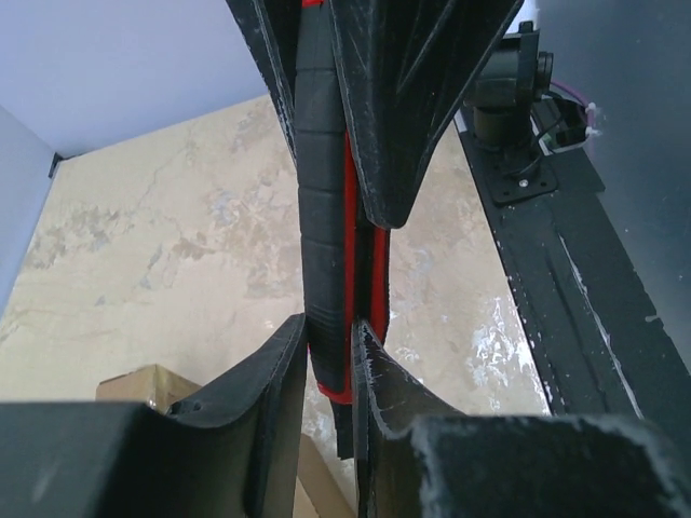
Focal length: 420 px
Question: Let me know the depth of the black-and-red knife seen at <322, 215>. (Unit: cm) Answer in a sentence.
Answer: In camera coordinates, the black-and-red knife seen at <322, 215> has a depth of 12.3 centimetres.

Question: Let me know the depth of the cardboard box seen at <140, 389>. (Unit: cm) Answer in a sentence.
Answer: In camera coordinates, the cardboard box seen at <140, 389> has a depth of 36.7 centimetres.

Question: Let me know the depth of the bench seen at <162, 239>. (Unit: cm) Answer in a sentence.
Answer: In camera coordinates, the bench seen at <162, 239> has a depth of 60.4 centimetres.

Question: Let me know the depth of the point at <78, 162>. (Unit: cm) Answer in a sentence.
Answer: In camera coordinates, the point at <78, 162> has a depth of 77.0 centimetres.

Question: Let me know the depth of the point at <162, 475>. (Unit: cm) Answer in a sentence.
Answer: In camera coordinates, the point at <162, 475> has a depth of 4.3 centimetres.

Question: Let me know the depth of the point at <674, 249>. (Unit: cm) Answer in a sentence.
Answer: In camera coordinates, the point at <674, 249> has a depth of 39.1 centimetres.

